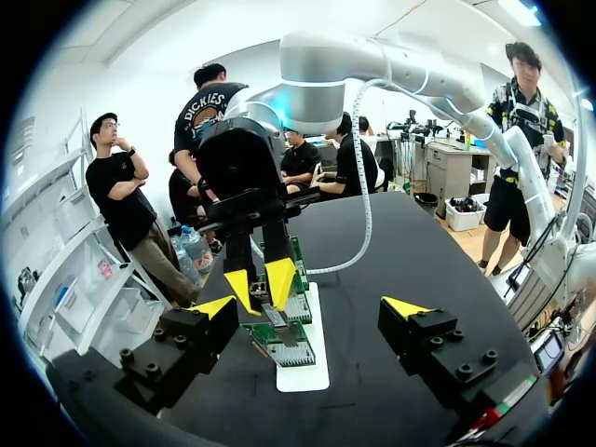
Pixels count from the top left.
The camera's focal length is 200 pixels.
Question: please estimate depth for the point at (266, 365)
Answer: approx. 263 millimetres

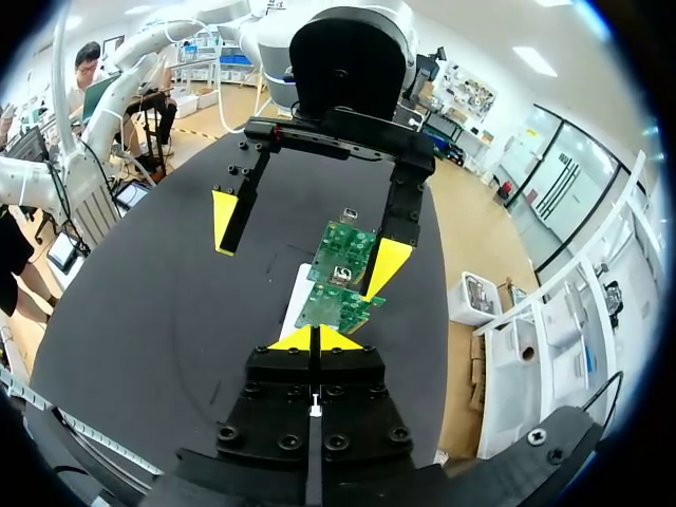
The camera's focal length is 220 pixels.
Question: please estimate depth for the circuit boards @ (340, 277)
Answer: approx. 180 millimetres

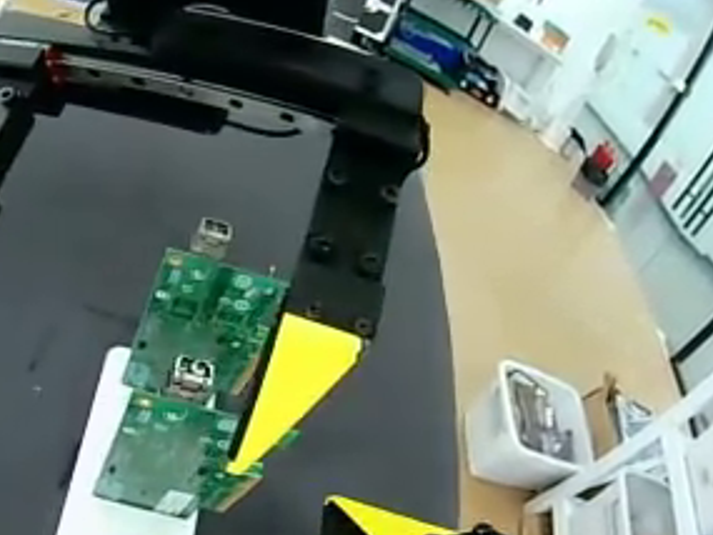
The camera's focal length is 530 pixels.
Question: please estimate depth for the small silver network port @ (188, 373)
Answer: approx. 174 millimetres

